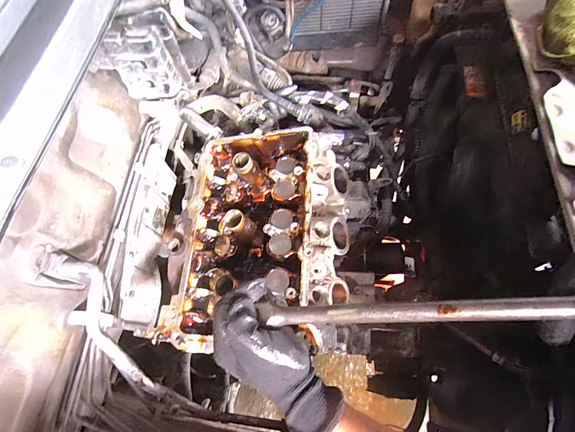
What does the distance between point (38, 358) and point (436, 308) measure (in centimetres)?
48.4

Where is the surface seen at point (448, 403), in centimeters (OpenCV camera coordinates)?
(34.8, 40.4, 70.4)

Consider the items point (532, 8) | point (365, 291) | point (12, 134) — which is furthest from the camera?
point (365, 291)

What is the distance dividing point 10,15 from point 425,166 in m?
0.63

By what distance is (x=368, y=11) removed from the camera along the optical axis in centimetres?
54.0

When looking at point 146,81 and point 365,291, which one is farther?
point 365,291

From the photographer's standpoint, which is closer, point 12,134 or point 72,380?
point 12,134

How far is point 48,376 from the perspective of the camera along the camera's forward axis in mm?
436

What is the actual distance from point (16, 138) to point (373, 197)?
21.31 inches

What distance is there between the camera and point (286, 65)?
758 mm

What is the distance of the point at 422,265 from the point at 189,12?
1.904ft

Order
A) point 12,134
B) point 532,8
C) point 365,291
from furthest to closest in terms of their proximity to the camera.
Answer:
point 365,291 > point 532,8 > point 12,134

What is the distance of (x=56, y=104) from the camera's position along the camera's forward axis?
0.798 feet

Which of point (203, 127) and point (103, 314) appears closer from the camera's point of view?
point (103, 314)

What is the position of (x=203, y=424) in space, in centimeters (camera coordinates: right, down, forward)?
(-12.5, 31.0, 48.5)

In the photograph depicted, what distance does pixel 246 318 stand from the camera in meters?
0.29

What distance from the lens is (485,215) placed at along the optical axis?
46.9 centimetres

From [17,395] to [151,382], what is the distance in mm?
152

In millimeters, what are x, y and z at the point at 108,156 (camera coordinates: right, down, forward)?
(-290, -96, 527)

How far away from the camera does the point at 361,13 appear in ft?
1.78

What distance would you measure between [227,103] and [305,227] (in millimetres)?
342

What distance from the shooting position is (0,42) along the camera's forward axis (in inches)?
7.13

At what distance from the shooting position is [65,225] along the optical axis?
44.4cm
